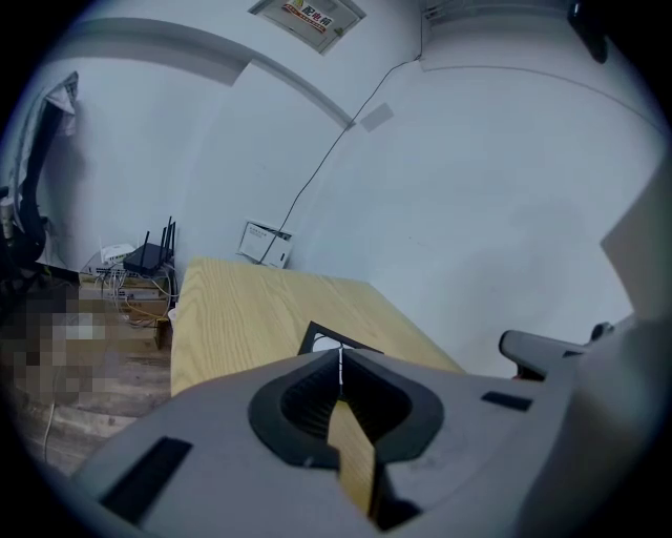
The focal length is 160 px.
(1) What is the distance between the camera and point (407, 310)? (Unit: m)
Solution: 0.536 meters.
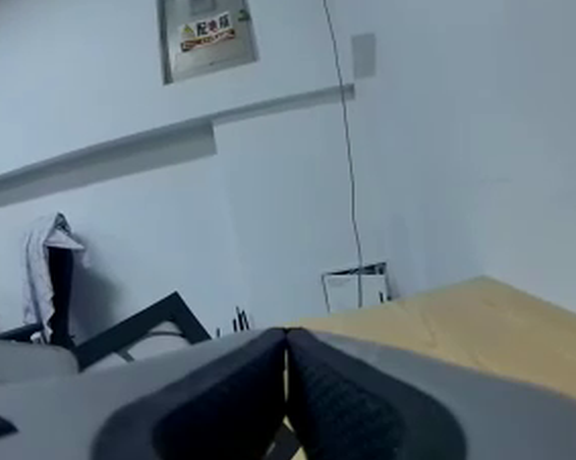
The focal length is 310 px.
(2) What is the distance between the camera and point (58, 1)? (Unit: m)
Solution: 1.223 meters.
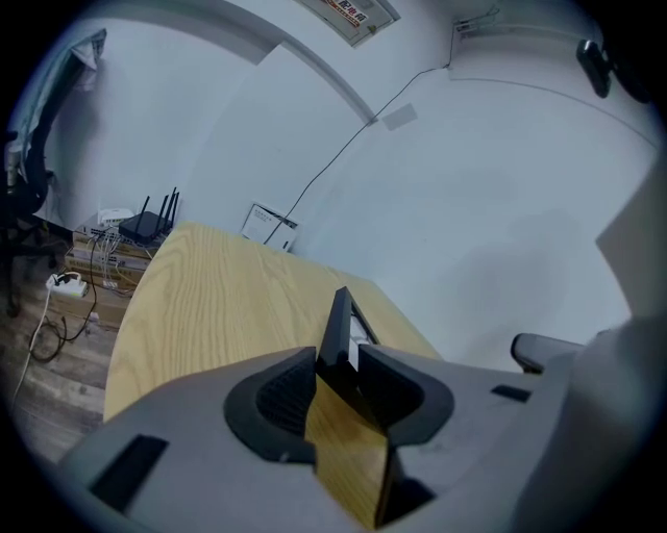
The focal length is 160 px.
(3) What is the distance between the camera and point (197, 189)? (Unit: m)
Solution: 0.552 meters.
